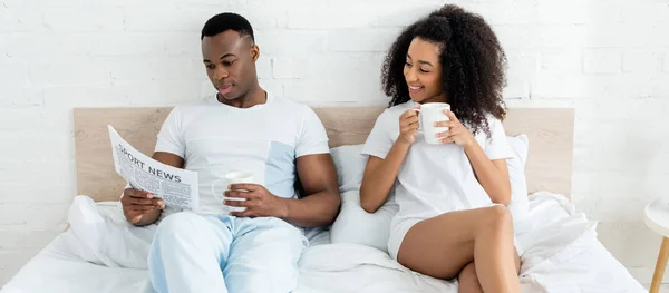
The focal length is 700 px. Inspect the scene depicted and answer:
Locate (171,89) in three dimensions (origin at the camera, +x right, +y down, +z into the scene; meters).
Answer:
(-0.49, -0.17, 2.11)

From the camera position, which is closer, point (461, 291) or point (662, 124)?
point (461, 291)

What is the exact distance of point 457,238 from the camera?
1.53m

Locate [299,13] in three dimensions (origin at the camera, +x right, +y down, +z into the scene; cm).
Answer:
(-10, -39, 205)

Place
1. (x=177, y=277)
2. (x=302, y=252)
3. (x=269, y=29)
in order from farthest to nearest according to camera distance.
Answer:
(x=269, y=29)
(x=302, y=252)
(x=177, y=277)

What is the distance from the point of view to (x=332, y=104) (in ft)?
6.98

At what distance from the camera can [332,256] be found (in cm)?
167

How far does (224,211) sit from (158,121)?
46 centimetres

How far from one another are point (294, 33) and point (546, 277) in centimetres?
100

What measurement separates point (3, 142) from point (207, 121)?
72 centimetres

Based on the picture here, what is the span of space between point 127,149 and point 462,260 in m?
0.78

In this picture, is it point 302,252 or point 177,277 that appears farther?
point 302,252

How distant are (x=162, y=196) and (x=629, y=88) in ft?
4.61

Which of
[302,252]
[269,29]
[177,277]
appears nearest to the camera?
[177,277]

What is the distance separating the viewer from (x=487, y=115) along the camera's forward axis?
1.85m

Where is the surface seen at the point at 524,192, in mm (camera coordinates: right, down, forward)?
(519, 125, 1914)

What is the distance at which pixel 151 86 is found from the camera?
6.93ft

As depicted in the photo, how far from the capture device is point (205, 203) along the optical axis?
1.84 m

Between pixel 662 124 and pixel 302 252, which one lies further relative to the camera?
pixel 662 124

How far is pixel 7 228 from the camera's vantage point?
2.23 m

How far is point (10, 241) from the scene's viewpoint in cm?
225

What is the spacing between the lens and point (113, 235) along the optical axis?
68.8 inches

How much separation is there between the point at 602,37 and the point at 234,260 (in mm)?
1263
